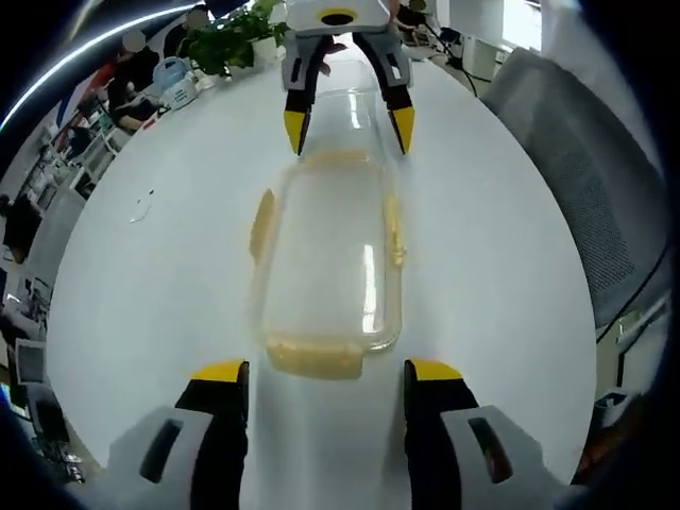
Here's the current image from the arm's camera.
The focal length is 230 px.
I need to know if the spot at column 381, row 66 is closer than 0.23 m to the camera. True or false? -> True.
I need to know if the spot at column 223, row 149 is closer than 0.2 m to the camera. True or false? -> False.
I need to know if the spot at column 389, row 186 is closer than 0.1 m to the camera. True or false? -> False.
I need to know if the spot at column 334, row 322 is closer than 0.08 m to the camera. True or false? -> False.
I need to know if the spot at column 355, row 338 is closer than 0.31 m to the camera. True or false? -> True.
